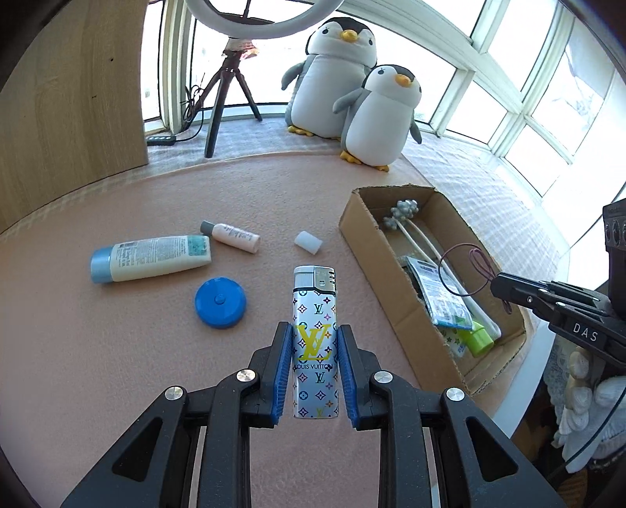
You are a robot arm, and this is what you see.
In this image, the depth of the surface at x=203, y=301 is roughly 20.7 centimetres.
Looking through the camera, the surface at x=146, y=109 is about 34.1 centimetres away.
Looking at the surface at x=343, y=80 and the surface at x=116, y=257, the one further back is the surface at x=343, y=80.
